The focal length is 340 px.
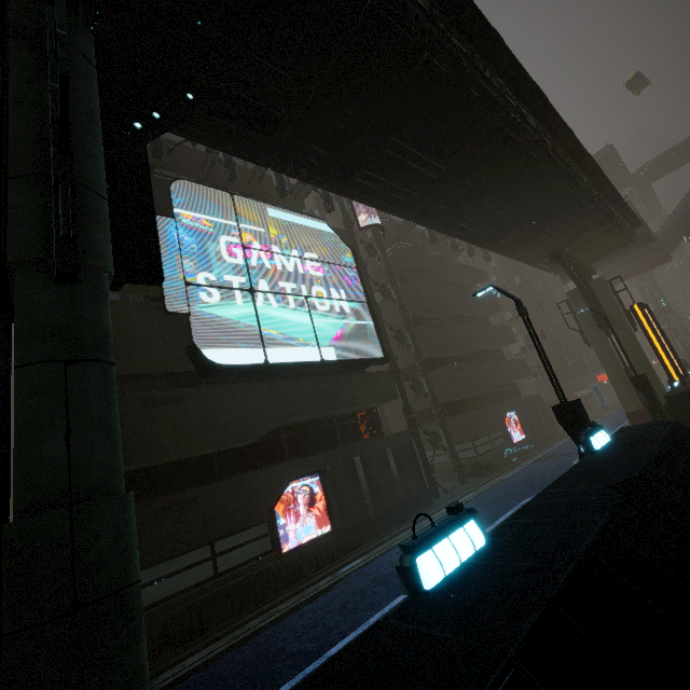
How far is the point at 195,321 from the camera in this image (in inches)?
459

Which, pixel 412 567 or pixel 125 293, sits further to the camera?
pixel 125 293

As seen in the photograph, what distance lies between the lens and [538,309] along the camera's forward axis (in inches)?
1330

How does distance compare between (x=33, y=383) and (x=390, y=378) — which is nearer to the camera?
(x=33, y=383)

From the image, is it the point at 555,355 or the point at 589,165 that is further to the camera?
the point at 555,355

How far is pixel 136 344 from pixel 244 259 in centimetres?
543

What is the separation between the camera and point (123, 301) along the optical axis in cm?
1073

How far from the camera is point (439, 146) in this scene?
10344 millimetres

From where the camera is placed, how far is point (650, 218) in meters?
66.4

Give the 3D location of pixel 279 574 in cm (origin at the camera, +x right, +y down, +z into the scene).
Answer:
(-197, 691, 1040)

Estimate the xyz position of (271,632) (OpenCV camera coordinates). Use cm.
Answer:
(-170, 661, 794)

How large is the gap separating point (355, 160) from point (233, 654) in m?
12.6

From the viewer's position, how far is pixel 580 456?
8625 millimetres

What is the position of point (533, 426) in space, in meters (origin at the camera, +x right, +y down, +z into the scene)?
(13.45, 5.82, 24.67)

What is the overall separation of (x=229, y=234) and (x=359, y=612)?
13215mm

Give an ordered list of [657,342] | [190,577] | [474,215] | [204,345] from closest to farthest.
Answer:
[190,577] < [204,345] < [474,215] < [657,342]

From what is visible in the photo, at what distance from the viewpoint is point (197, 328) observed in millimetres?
11602

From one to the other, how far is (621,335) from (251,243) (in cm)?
2145

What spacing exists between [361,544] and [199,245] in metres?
12.5

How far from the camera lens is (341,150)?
375 inches

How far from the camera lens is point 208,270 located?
41.9 feet

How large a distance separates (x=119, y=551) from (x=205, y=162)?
17.6m

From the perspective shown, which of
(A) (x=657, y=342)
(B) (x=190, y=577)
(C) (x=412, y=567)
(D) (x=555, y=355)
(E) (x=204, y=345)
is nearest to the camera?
(C) (x=412, y=567)
